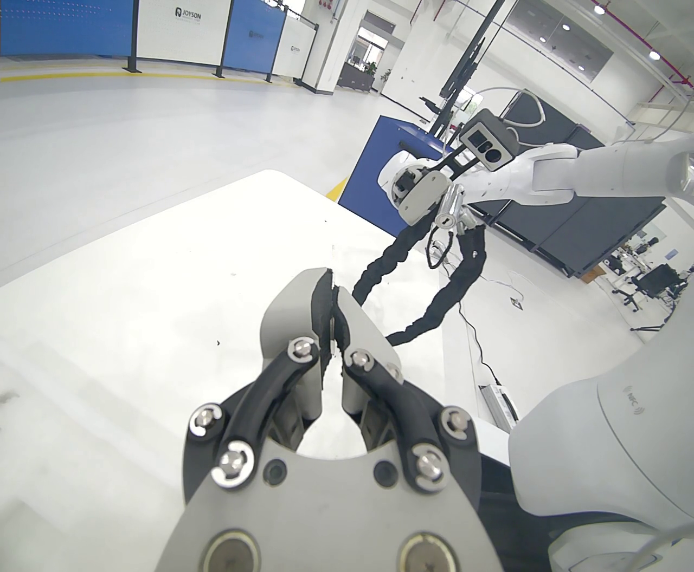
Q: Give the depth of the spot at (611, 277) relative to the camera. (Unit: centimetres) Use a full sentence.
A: The z-distance from the camera to the spot at (611, 277) is 453.4 cm.
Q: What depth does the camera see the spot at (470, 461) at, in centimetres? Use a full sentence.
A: The spot at (470, 461) lies at roughly 6.4 cm from the camera.
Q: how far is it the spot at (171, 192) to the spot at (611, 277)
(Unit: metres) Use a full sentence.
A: The distance of the spot at (171, 192) from the spot at (611, 277) is about 6.927 m.
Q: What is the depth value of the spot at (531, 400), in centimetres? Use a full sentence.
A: The z-distance from the camera to the spot at (531, 400) is 156.1 cm.
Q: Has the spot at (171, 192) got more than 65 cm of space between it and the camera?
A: Yes.
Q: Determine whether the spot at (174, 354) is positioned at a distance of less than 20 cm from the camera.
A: No.
